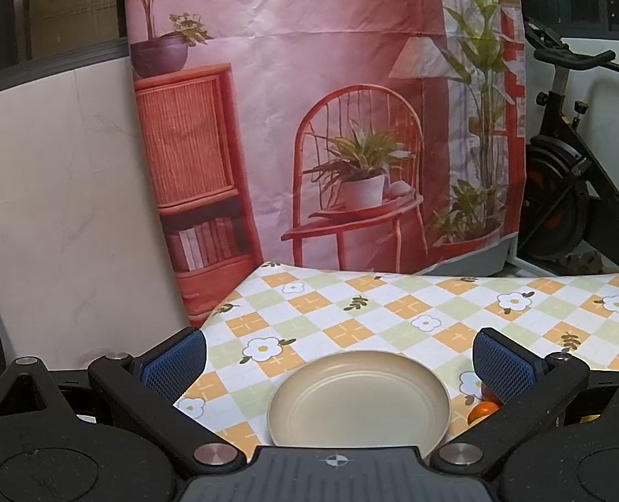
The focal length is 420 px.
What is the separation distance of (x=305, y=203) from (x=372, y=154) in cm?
22.9

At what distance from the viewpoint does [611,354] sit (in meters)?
0.439

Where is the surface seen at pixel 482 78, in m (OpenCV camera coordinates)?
(0.549, -0.554, 1.172)

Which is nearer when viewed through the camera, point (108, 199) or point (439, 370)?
point (439, 370)

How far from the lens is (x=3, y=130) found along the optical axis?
2.937ft

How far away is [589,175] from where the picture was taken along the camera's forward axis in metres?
1.232

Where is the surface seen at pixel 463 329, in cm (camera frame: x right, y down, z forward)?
(21.9, 11.5, 56.1)

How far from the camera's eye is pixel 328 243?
44.08 inches

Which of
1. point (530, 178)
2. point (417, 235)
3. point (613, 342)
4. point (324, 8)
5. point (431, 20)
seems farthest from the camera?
point (530, 178)

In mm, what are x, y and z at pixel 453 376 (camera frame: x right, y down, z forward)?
(176, 157, 479)

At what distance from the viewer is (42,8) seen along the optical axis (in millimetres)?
932

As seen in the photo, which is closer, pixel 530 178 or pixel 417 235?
pixel 417 235

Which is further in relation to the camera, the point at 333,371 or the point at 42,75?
the point at 42,75

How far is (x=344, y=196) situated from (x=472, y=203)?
50.9 centimetres

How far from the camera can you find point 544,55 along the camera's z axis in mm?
1068

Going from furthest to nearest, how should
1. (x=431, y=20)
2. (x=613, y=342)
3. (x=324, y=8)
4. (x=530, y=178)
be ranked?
(x=530, y=178)
(x=431, y=20)
(x=324, y=8)
(x=613, y=342)

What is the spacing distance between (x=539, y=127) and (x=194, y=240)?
1.333 metres

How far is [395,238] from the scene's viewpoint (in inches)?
47.79

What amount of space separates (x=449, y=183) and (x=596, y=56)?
0.630 metres

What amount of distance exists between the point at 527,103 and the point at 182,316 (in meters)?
1.453

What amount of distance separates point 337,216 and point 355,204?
63mm

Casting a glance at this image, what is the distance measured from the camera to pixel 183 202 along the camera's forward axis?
901 mm

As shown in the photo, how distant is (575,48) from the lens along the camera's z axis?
4.279 ft
